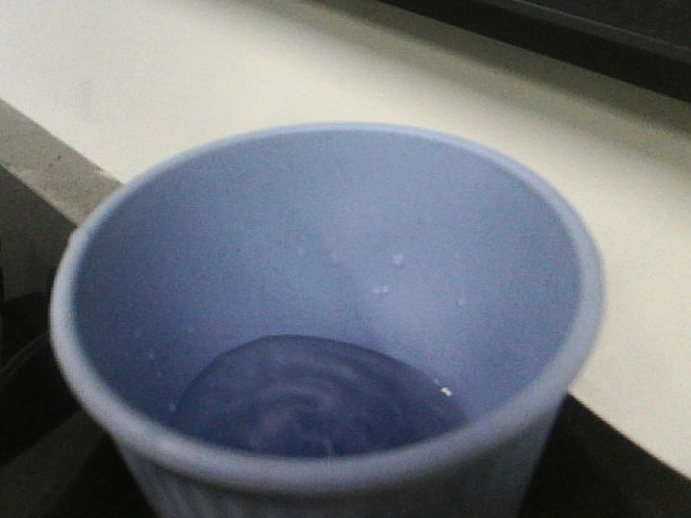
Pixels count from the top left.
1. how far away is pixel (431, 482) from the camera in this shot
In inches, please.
2.5in
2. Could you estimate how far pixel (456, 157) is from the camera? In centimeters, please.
11.9cm
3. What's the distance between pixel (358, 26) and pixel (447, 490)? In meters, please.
0.456m
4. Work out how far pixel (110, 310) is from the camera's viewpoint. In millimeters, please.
100mm
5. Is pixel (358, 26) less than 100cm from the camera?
yes
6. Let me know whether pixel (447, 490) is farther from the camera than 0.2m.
no
